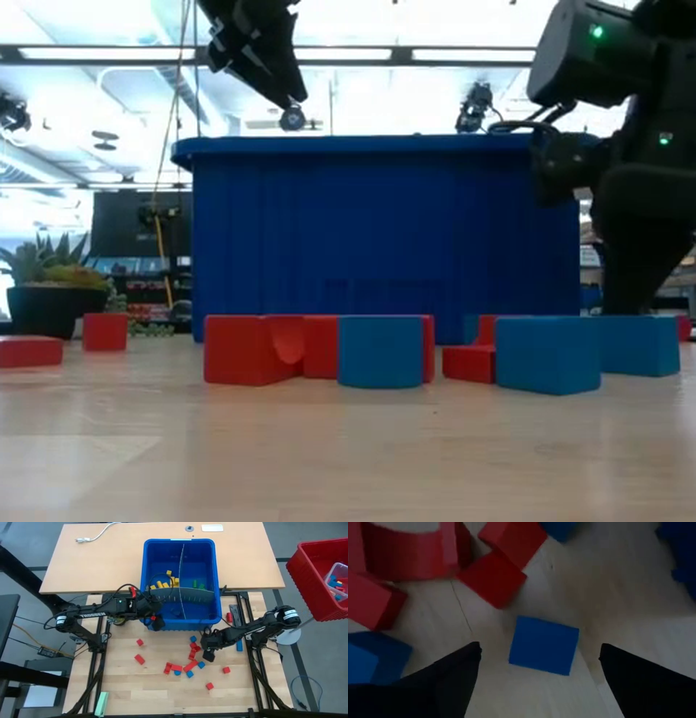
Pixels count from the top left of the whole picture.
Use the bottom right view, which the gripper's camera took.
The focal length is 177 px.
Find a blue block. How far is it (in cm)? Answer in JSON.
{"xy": [544, 645], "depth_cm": 10.7}
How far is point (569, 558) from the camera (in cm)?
12.7
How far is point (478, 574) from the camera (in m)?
0.106
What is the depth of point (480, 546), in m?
0.126
